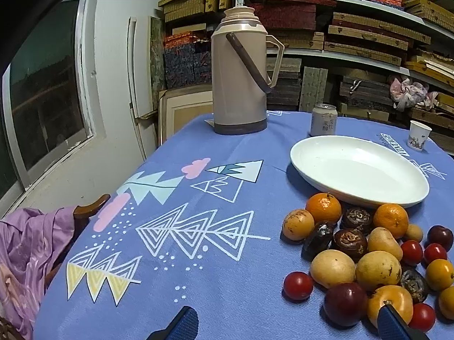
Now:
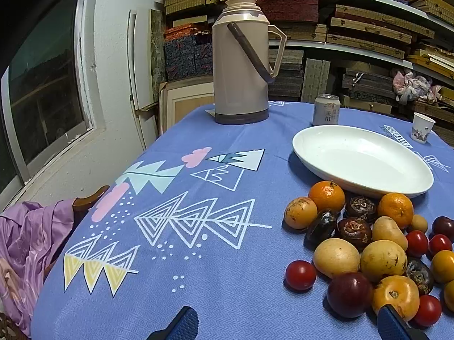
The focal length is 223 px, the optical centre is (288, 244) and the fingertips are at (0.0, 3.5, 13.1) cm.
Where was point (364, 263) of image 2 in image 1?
[359, 273]
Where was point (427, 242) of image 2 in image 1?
[422, 252]
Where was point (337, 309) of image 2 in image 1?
[334, 318]
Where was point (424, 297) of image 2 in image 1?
[418, 305]
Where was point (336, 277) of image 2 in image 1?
[332, 287]
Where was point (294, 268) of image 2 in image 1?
[292, 279]
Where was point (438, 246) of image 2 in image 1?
[433, 254]
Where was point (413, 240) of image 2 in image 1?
[409, 249]
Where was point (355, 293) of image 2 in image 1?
[351, 302]
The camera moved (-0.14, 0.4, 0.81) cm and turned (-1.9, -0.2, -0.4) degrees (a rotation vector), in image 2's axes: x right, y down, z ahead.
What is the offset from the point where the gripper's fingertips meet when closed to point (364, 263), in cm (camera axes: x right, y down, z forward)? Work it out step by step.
In image 1: (359, 273)
Lens distortion: small
With the camera's turn undone = (359, 273) rotated by (1.9, 0.2, 0.4) degrees = (359, 266)
Parallax in x = 359 - 364 = -5 px, too small to triangulate
Estimated depth ≈ 19.6 cm
Right of the camera ≈ 6.9 cm
Down from the camera ≈ 1.7 cm
Offset = (right, down, depth) - fingertips = (6.9, 1.7, 19.6) - (0.0, 3.5, 13.1) = (6.9, -1.8, 6.5) cm
Between the fingers? no
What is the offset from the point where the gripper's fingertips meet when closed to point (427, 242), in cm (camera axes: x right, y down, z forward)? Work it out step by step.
In image 1: (422, 252)
Lens distortion: too large to triangulate
Estimated depth ≈ 22.4 cm
Right of the camera ≈ 16.2 cm
Down from the camera ≈ -0.2 cm
Offset = (right, down, depth) - fingertips = (16.2, -0.2, 22.4) - (0.0, 3.5, 13.1) = (16.2, -3.7, 9.3) cm
Between the fingers? no
